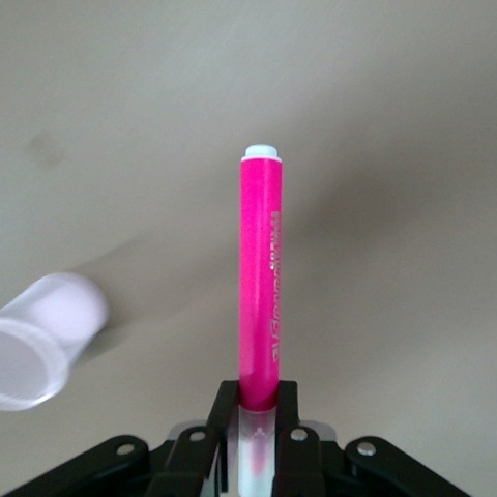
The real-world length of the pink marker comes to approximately 96 millimeters.
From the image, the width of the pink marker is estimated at 14 millimeters.
